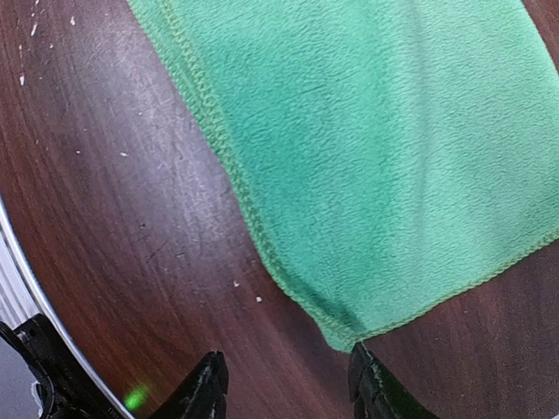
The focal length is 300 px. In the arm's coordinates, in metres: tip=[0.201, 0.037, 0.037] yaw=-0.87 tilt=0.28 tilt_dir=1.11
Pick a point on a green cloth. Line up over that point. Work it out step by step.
Green cloth: pixel (381, 133)
Spot straight below the gripper: (296, 320)
Offset right in the picture: about 0.032 m
Offset up in the picture: about 0.078 m
Picture right, in the arm's axes = (cos(yaw), sin(yaw)) = (cos(-0.87), sin(-0.87)) = (0.645, -0.764)
Picture up, in the arm's axes = (-sin(yaw), cos(yaw)) = (0.764, 0.645)
Move = offset right * picture right + offset up * picture up = 0.032 * (0.645, -0.764) + 0.078 * (0.764, 0.645) = (0.080, 0.026) m
Target = tip + move = (0.201, 0.037) + (0.080, 0.026) = (0.281, 0.063) m
Length of the move = sqrt(0.080^2 + 0.026^2) = 0.084 m
Lined up to begin with (within 0.02 m)? 0.084 >= 0.02, so no
